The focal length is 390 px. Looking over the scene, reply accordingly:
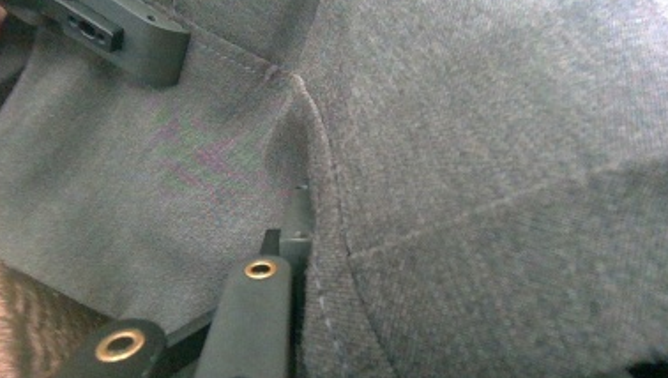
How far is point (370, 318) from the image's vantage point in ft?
0.219

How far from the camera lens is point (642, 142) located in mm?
54

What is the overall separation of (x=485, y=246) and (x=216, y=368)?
0.043 meters

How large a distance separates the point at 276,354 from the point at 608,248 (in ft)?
0.160

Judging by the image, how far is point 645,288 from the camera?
0.174 ft

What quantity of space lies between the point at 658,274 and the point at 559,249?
13mm

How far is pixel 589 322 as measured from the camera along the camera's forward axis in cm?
5.3

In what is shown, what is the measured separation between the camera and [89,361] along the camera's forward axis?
5.3cm

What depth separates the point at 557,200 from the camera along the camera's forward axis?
5.6 centimetres

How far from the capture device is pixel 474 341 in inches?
2.31

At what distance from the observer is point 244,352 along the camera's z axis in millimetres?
54

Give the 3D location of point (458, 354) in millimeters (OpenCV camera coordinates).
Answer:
(19, 26, 60)

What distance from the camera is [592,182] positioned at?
55 mm

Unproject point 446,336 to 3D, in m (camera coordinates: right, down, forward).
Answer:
(0.018, 0.023, 0.061)

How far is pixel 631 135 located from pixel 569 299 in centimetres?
2.5

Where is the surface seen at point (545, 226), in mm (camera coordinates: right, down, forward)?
(31, 6, 57)
